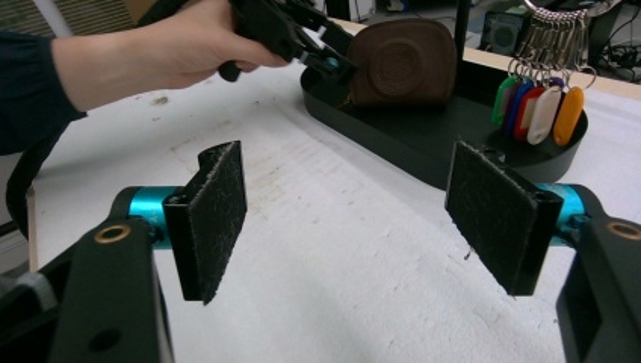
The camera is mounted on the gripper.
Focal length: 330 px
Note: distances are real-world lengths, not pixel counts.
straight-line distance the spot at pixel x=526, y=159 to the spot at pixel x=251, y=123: 28.0 cm
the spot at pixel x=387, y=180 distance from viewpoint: 27.7 cm
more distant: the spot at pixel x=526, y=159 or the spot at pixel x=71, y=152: the spot at pixel x=71, y=152
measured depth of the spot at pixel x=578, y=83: 36.4 cm
